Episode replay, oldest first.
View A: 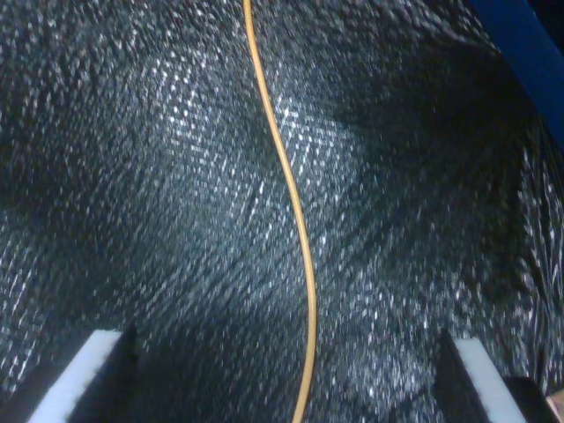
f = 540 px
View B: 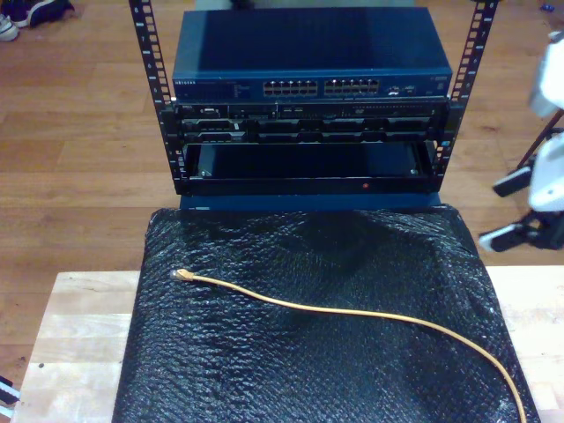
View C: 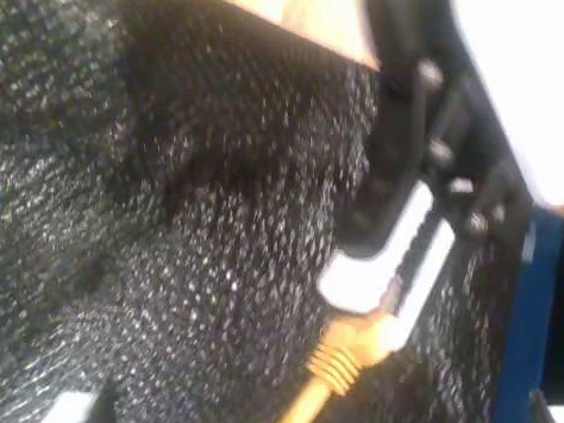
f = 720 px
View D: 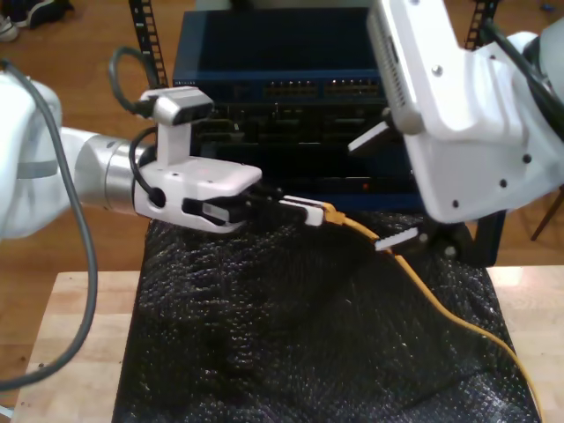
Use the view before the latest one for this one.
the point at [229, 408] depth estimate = 51.9 centimetres.
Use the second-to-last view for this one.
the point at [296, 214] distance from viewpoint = 55.8 centimetres.
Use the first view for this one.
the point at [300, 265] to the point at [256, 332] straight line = 6.1 centimetres.
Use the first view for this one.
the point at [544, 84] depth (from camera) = 42.8 centimetres.
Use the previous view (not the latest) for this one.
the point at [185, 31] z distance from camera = 54.9 centimetres.
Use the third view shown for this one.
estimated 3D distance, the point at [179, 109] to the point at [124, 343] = 17.1 centimetres.
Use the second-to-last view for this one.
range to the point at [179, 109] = 53.8 centimetres.
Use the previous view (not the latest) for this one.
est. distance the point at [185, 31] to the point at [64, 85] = 9.8 centimetres.
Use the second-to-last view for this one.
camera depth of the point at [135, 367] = 50.0 centimetres.
